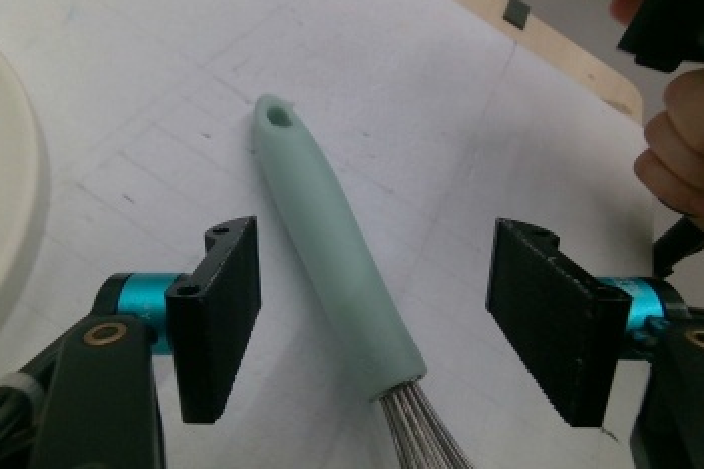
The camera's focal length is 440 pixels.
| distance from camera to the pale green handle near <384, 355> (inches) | 5.1 |
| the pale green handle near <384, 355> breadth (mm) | 22 |
